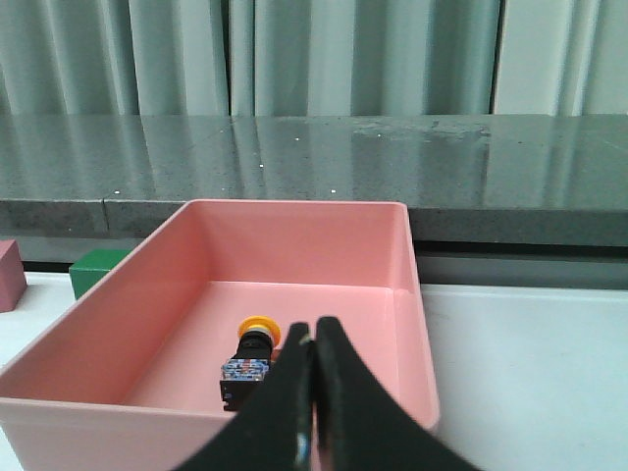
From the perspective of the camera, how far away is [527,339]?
0.450 metres

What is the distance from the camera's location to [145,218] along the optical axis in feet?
1.820

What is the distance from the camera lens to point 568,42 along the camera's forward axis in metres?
0.954

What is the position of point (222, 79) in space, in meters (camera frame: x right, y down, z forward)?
(-0.184, -0.300, 1.008)

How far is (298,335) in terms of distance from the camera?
4.06 inches

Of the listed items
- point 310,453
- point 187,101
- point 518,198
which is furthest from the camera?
point 187,101

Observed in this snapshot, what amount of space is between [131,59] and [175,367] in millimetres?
812

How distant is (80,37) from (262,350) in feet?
3.040

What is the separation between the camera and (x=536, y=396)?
38.1 centimetres

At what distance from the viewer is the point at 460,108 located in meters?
1.027

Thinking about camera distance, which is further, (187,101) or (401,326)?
(187,101)

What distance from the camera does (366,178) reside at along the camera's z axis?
0.618 m

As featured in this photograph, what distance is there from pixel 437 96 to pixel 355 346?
73.9 cm

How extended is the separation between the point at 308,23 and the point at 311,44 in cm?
4.1

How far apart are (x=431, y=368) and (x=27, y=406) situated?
208mm

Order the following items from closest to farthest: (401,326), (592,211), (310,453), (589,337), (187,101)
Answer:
1. (310,453)
2. (401,326)
3. (589,337)
4. (592,211)
5. (187,101)

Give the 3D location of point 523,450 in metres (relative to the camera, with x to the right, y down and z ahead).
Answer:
(0.145, 0.155, 0.333)

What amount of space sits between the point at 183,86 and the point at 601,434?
943mm

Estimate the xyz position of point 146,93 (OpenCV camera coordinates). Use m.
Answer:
(-0.344, -0.274, 1.021)

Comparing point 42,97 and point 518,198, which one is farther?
point 42,97

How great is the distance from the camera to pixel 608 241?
19.78 inches

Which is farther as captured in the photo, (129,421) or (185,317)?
(185,317)

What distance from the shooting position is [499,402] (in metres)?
0.376
